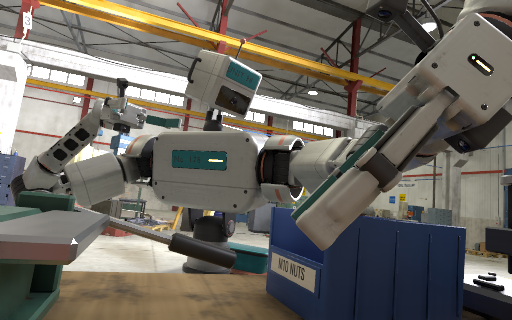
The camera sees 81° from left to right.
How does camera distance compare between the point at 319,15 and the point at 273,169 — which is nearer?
the point at 273,169

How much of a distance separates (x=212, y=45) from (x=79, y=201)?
9.454 meters

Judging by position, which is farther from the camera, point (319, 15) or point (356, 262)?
point (319, 15)

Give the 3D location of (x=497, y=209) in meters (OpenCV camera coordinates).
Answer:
(9.378, 1.922, 11.739)

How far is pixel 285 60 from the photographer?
10134 millimetres

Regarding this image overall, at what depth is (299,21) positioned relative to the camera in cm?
1225.3

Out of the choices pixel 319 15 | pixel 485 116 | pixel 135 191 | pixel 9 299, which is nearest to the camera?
pixel 485 116

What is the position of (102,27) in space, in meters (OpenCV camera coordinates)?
(-6.635, -5.728, 13.069)

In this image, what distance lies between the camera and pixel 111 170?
1.020 metres

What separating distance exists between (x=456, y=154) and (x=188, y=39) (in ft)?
37.049

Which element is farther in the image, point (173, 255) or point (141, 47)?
point (141, 47)

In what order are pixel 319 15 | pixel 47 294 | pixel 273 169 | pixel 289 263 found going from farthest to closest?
pixel 319 15
pixel 273 169
pixel 289 263
pixel 47 294

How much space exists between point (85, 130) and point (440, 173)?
16100mm

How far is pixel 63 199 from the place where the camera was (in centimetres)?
32.0

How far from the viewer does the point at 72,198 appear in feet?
1.068

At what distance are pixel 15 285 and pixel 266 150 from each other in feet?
2.264

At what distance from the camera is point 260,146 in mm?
912

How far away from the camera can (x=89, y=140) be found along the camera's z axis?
2.920 feet

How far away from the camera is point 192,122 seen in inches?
697.45

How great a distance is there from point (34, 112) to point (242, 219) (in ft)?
38.765

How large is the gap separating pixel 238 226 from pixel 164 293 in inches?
448.99

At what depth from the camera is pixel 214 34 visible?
30.683 ft

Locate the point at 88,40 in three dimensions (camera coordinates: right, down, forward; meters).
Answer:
(-7.716, -5.505, 13.927)
